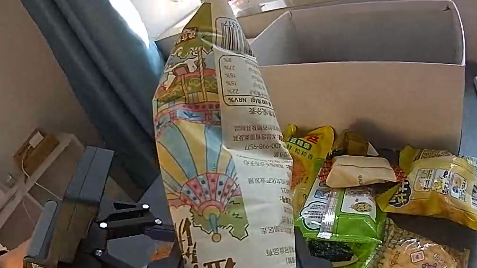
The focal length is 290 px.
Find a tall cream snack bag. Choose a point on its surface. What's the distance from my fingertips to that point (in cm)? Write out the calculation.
Where the fingertips would meet: at (239, 240), depth ≈ 12.9 cm
Tall cream snack bag: at (225, 161), depth ≈ 9.0 cm
Forward = object depth - fingertip depth = 9.0 - 12.9 = -3.9 cm
Right of the fingertips ≈ -0.5 cm
Down from the fingertips ≈ -3.6 cm
Straight-line distance = √(forward² + right² + down²) = √((-3.9)² + (-0.5)² + (-3.6)²) = 5.3 cm
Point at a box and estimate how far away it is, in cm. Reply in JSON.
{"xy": [378, 69], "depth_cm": 25.3}
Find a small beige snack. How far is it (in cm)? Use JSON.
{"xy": [349, 172], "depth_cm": 25.4}
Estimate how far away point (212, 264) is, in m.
0.085
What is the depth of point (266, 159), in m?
0.095
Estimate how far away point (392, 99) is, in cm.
26.9
